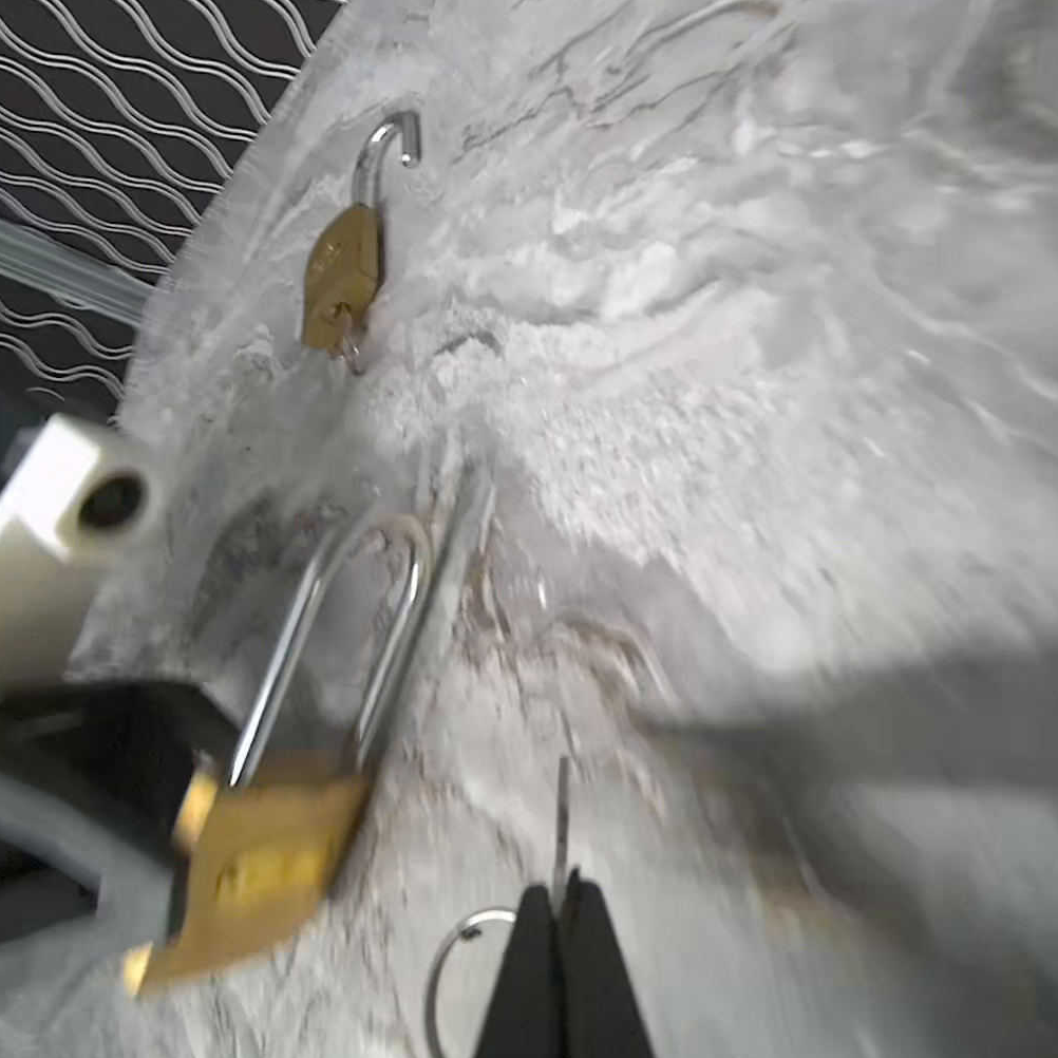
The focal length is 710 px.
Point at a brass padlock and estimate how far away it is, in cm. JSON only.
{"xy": [346, 259], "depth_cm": 28.5}
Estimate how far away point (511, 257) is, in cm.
21.9
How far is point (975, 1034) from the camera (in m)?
0.09
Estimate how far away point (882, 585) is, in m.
0.11
